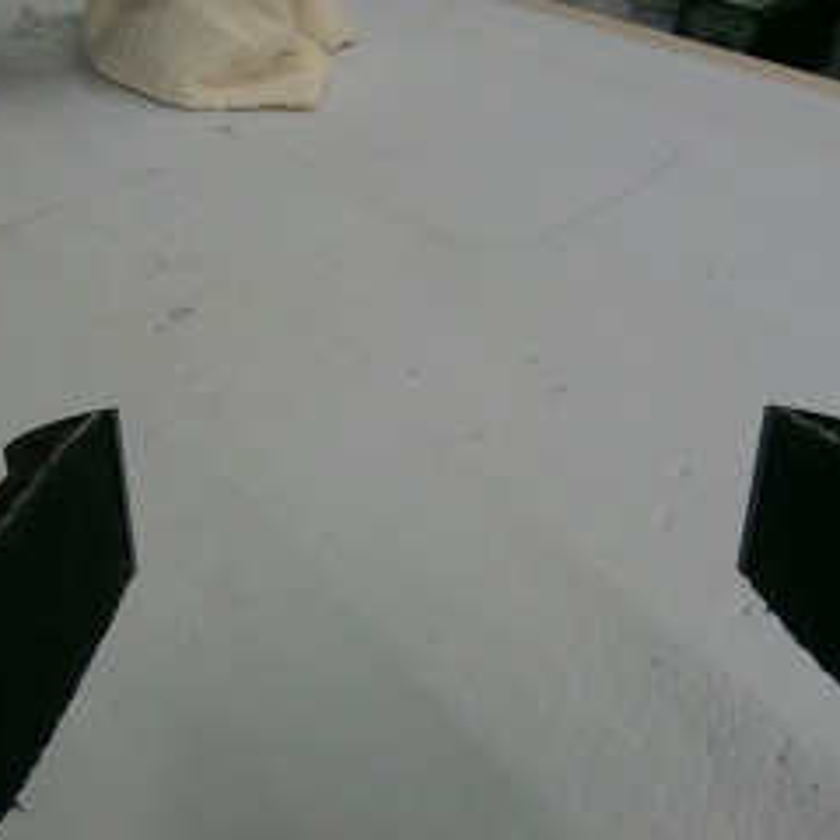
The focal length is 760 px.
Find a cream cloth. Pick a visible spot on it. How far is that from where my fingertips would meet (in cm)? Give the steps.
Where the fingertips would meet: at (416, 463), depth ≈ 11.2 cm
Cream cloth: at (211, 54), depth ≈ 37.2 cm
Forward = object depth − fingertip depth = 37.2 − 11.2 = 26.0 cm
Right of the fingertips ≈ -8.0 cm
Down from the fingertips ≈ -18.6 cm
Distance = √(forward² + right² + down²) = √(26.0² + (-8.0)² + (-18.6)²) = 33.0 cm
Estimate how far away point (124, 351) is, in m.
0.242
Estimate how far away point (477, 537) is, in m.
0.188
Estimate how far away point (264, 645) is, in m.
0.168
